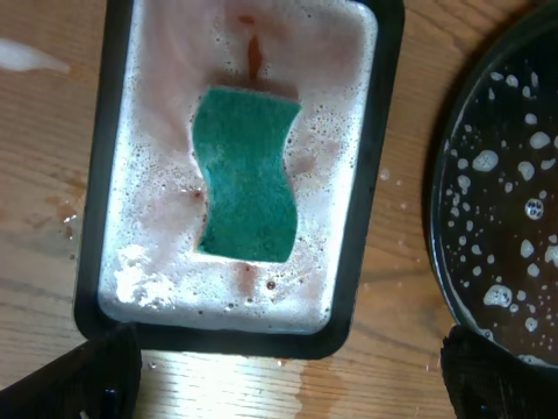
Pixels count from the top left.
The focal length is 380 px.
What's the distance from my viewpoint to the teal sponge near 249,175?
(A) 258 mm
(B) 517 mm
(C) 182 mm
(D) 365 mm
A
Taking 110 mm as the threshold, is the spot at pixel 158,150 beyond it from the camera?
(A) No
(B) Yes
B
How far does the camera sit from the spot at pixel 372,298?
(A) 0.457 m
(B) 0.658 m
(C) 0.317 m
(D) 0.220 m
C
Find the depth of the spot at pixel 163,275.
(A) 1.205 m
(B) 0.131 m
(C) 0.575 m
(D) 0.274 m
D
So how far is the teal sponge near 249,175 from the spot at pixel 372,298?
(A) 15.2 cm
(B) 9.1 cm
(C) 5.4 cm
A
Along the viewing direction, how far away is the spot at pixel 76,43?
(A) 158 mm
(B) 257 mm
B
